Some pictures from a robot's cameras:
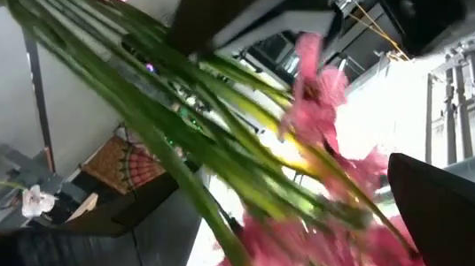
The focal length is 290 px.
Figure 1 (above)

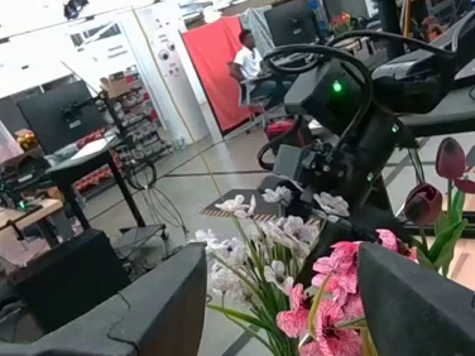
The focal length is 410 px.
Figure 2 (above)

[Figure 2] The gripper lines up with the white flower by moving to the right.
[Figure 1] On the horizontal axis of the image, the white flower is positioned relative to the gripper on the left.
